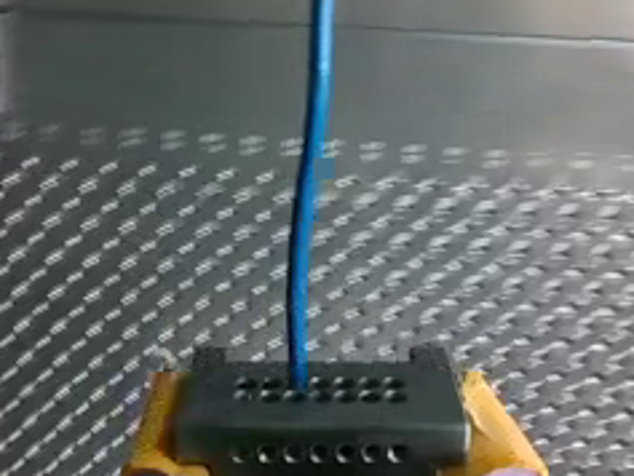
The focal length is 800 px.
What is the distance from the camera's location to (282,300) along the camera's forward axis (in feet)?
1.399

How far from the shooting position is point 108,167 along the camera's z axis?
0.410m

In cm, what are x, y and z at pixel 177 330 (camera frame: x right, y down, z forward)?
(-7.6, 5.0, 43.6)

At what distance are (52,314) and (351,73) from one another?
20.7 cm

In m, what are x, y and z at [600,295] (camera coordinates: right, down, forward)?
(0.146, 0.030, 0.415)

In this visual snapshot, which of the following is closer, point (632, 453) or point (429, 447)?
point (429, 447)

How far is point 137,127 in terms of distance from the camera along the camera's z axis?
402mm

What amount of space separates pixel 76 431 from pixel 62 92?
19.5 centimetres

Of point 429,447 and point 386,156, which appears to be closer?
point 429,447

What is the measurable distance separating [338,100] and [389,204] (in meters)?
0.058

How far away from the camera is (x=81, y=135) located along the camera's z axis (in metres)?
0.406

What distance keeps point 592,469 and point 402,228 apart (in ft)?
0.587

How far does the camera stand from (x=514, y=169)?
0.397 meters

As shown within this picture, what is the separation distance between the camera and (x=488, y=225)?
1.335ft

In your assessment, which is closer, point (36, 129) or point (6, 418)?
point (36, 129)

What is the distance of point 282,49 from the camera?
386 millimetres

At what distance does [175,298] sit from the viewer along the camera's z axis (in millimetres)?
431

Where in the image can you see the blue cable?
[311, 183]
